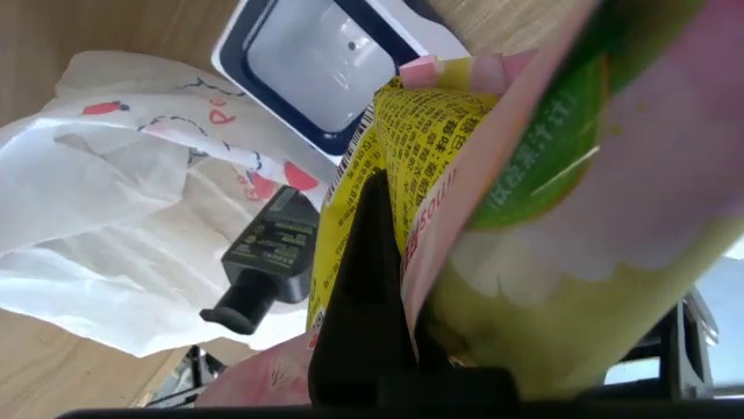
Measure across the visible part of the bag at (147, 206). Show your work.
True span ≈ 22.5 cm
Edges: (100, 342), (196, 69)
Apparent span = sqrt((196 - 100)^2 + (342 - 69)^2) = 289 px
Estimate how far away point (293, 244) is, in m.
0.277
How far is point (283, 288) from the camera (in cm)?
26.4
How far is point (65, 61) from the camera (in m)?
0.341
